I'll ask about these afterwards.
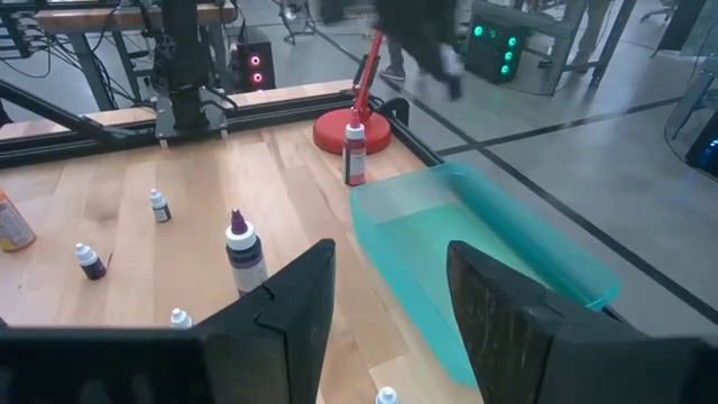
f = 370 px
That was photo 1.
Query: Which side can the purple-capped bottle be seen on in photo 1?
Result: left
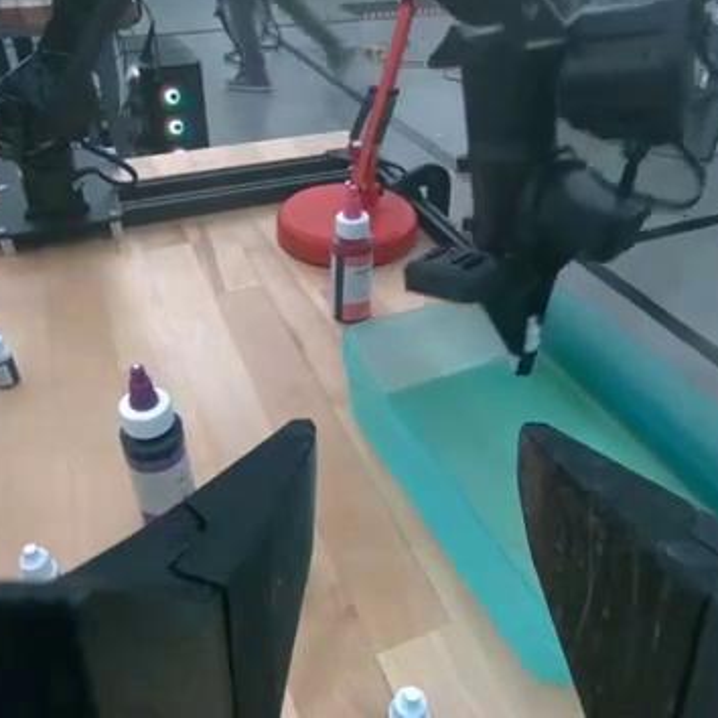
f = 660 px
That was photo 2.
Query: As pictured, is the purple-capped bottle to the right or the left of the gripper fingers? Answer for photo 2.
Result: left
